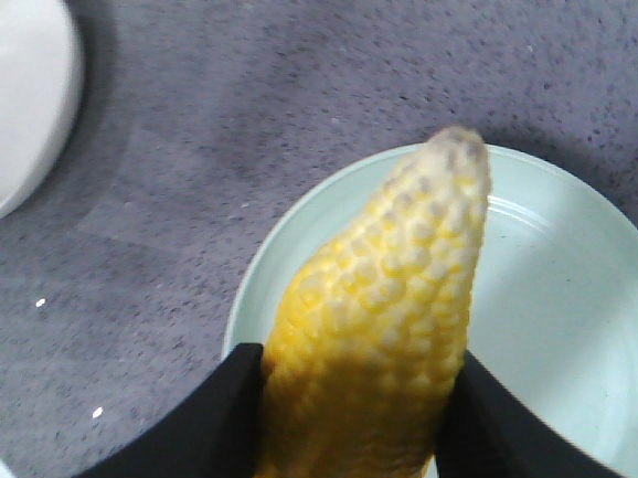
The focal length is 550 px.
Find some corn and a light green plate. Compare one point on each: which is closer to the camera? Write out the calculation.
Corn: pixel (367, 344), depth ≈ 9.2 cm
Light green plate: pixel (580, 325), depth ≈ 20.9 cm
Compare the depths: 9.2 < 20.9
Answer: corn
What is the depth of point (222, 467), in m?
0.07
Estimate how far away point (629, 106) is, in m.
0.22
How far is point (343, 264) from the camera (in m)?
0.10
